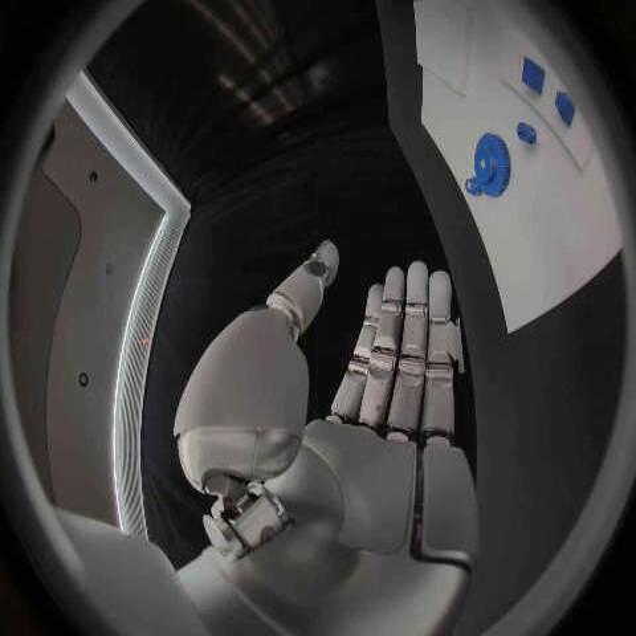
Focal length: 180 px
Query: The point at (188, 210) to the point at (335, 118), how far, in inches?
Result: 61.2 inches.
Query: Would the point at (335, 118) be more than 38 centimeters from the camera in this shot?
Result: Yes.
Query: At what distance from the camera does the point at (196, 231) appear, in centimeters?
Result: 125.9 centimeters.
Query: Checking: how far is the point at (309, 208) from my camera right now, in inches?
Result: 33.4 inches.
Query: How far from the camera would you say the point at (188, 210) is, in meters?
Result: 1.429 meters.
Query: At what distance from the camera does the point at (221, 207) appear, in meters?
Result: 1.191 meters.
